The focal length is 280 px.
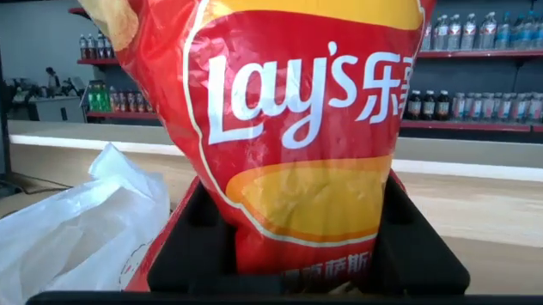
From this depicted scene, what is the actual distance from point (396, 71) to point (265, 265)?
0.193 ft

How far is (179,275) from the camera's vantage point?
65 millimetres

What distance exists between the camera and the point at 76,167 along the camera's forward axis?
0.555 m

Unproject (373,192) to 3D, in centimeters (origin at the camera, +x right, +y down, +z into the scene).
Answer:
(2.7, 1.1, 7.3)

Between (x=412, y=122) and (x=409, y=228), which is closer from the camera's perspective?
(x=409, y=228)

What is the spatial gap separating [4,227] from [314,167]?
0.380 m

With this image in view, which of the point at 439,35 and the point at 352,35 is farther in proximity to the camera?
the point at 439,35

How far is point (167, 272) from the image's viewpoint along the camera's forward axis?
66 millimetres

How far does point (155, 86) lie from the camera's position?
0.068m

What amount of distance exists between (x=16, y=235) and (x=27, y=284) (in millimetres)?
58

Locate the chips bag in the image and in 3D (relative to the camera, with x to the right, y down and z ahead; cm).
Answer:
(308, 126), at (0.9, -0.6, 6.5)

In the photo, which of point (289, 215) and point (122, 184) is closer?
point (289, 215)

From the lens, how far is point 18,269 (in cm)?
31.3

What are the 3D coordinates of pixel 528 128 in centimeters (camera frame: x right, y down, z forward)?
(126.0, -11.8, 135.5)

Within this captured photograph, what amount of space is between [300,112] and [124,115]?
1974 mm

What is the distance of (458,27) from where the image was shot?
4.452 feet

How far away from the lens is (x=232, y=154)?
66 mm

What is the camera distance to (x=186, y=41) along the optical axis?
0.201 ft
